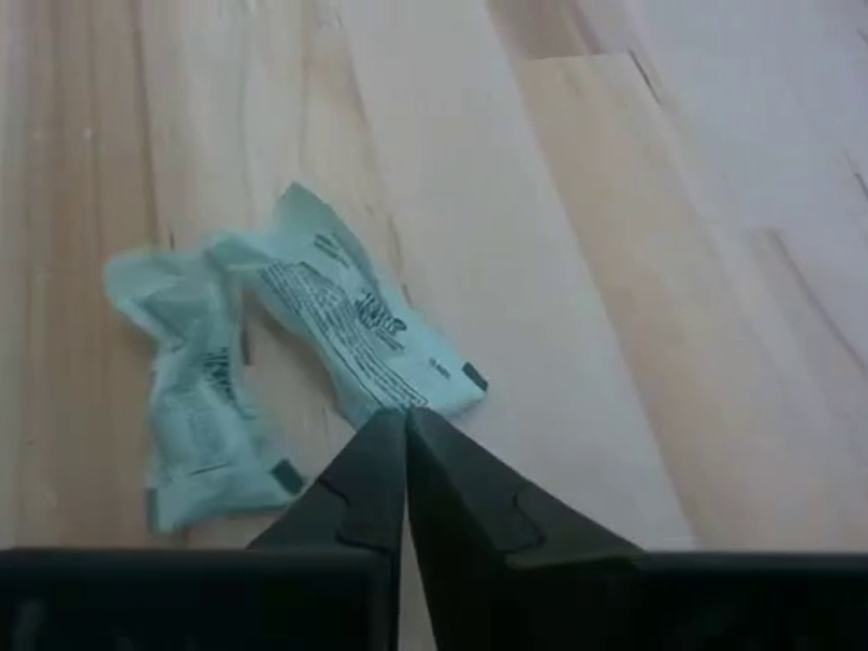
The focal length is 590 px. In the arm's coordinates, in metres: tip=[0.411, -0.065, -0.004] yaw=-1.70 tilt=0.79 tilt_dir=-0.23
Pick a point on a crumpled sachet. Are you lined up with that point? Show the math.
Crumpled sachet: pixel (355, 326)
Where the gripper would land if lowered straight down: (395, 443)
Error right in the image: about -0.009 m
Error up in the image: about 0.022 m
Image right, in the arm's axes = (cos(yaw), sin(yaw)) = (cos(-1.70), sin(-1.70)) = (-0.129, -0.992)
Image up, in the arm's axes = (-sin(yaw), cos(yaw)) = (0.992, -0.129)
Move = error right * image right + error up * image up = -0.009 * (-0.129, -0.992) + 0.022 * (0.992, -0.129) = (0.023, 0.006) m
Target = tip + move = (0.411, -0.065) + (0.023, 0.006) = (0.434, -0.059) m
Distance to move = sqrt(0.023^2 + 0.006^2) = 0.024 m
Lined up (within 0.02 m)? 0.024 >= 0.02, so no
